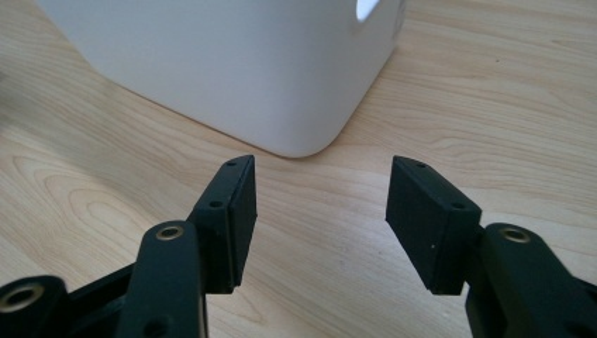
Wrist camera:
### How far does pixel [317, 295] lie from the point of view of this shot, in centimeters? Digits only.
16.7

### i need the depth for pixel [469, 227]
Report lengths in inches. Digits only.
2.8

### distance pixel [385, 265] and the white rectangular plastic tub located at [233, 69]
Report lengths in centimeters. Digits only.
13.5

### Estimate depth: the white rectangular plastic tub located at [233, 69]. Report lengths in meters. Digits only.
0.161

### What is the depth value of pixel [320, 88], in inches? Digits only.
6.3

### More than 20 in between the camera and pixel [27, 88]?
no

